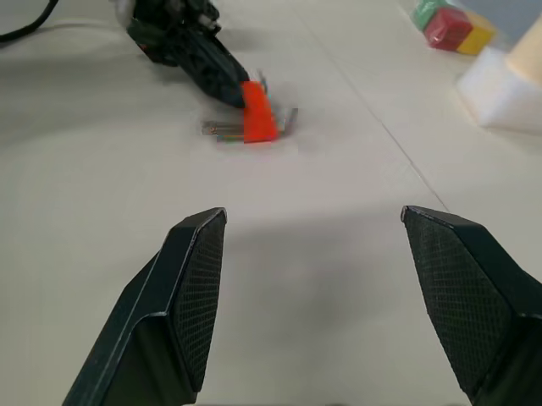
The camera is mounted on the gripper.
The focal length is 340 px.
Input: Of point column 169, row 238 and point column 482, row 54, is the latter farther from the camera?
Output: yes
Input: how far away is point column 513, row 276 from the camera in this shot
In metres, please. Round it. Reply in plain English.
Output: Point column 513, row 276 sits 0.06m from the camera.
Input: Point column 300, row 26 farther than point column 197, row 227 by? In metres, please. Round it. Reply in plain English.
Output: Along the optical axis, point column 300, row 26 lies beyond point column 197, row 227 by 0.38m.
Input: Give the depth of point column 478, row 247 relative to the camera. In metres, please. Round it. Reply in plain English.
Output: Relative to the camera, point column 478, row 247 sits at a depth of 0.07m.
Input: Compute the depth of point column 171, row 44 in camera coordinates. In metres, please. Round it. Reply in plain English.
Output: Looking through the camera, point column 171, row 44 is about 0.28m away.
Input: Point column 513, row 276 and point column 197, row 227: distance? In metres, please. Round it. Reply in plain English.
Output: The real-world distance between point column 513, row 276 and point column 197, row 227 is approximately 0.06m.
